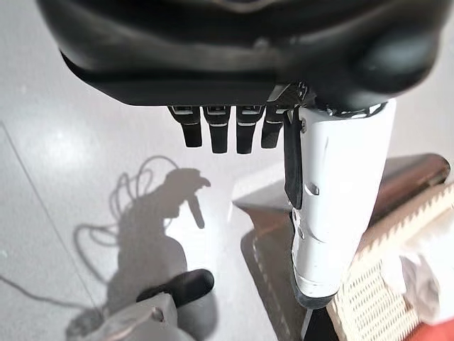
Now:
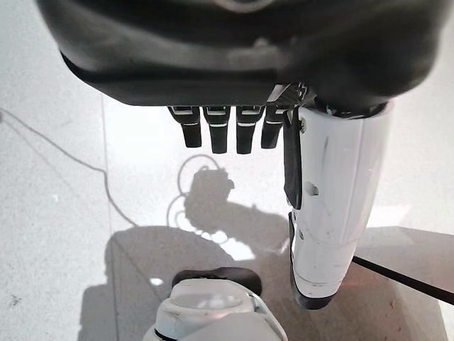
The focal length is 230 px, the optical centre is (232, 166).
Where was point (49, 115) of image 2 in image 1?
out of view
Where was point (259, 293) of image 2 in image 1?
hidden
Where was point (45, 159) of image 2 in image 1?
out of view
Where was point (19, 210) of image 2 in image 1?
out of view
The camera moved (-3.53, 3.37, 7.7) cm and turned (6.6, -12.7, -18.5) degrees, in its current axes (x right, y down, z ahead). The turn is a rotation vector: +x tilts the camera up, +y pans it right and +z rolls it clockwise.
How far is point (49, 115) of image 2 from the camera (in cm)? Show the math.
Match in image 1: out of view, so can't triangulate
Depth by eye: about 53.7 cm
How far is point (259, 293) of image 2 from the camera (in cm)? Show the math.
Match in image 1: hidden, so can't triangulate
Depth by eye: about 47.6 cm
